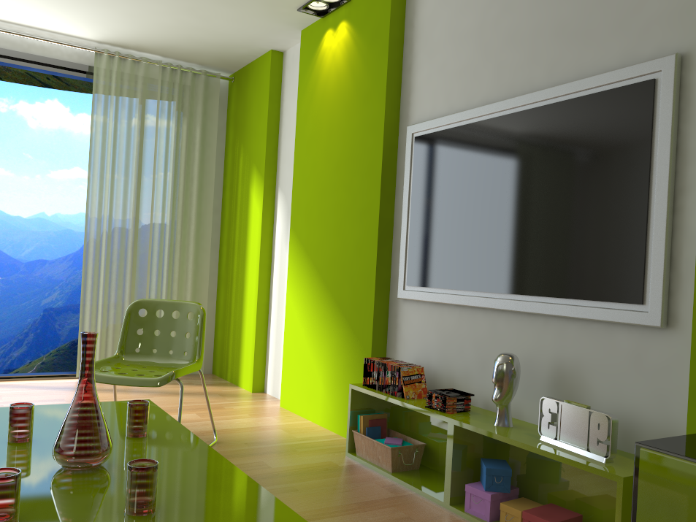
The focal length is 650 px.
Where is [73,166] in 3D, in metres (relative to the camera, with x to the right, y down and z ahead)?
(-4.55, -1.57, 10.70)

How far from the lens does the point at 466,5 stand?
3218 millimetres

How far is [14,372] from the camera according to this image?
10389 millimetres

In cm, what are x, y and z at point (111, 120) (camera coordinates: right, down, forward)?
(-186, -110, 510)

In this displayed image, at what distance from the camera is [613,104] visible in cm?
242

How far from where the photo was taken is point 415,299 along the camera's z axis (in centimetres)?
338

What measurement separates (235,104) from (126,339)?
2.74 metres

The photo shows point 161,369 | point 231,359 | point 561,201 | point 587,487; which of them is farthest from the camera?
point 231,359

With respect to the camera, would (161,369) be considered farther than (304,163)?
No

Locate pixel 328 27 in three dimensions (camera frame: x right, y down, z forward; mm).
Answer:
(-128, -1514, 4214)

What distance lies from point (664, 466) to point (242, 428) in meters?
2.71

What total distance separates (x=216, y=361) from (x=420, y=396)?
115 inches

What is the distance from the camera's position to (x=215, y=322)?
18.7 feet

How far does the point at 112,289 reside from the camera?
5.14 meters

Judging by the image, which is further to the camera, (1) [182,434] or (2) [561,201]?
(2) [561,201]

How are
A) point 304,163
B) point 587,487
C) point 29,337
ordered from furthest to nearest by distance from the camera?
point 29,337 > point 304,163 > point 587,487

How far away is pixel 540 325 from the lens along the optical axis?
8.85ft

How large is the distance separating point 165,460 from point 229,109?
417cm

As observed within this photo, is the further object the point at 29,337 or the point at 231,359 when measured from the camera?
the point at 29,337

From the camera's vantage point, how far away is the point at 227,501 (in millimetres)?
1695

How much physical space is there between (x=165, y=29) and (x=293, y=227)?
1723 mm

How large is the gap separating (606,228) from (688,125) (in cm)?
44

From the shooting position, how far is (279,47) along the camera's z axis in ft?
16.2
